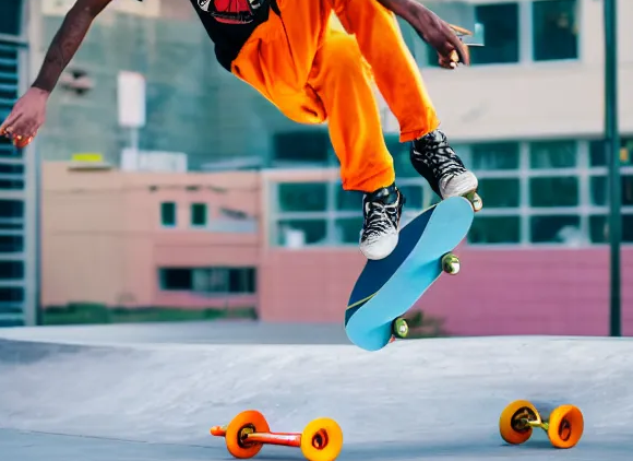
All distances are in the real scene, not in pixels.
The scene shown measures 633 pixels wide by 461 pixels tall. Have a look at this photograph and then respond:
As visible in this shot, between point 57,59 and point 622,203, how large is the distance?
858cm

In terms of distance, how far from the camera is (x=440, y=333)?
12.7 m

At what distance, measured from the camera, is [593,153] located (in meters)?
12.5

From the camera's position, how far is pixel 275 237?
1302cm

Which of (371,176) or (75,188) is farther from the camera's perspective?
(75,188)

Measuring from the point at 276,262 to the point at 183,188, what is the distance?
52.2 inches

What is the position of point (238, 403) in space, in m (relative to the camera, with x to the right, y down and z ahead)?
(-0.49, 1.09, 7.34)

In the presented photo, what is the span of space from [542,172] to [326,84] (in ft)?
26.4

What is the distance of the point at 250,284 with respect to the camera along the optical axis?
13.1 m

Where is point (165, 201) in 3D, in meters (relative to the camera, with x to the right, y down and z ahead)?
(-1.68, -0.32, 12.94)

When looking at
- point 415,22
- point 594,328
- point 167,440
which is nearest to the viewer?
point 415,22

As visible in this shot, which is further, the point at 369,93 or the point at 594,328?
the point at 594,328

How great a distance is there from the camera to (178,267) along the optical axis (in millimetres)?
12997

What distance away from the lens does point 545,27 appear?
41.4ft

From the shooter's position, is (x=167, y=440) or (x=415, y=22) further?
(x=167, y=440)

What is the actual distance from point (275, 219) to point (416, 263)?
7932 mm

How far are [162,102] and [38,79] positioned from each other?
7.91 m

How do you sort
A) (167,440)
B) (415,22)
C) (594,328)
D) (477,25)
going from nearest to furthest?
(415,22) < (477,25) < (167,440) < (594,328)

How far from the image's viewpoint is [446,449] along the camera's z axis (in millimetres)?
6405

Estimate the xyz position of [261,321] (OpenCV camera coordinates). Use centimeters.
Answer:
(-62, 102, 1303)

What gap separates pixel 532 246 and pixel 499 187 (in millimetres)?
725

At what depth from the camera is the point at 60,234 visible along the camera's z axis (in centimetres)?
1263

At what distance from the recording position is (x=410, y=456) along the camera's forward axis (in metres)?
6.17
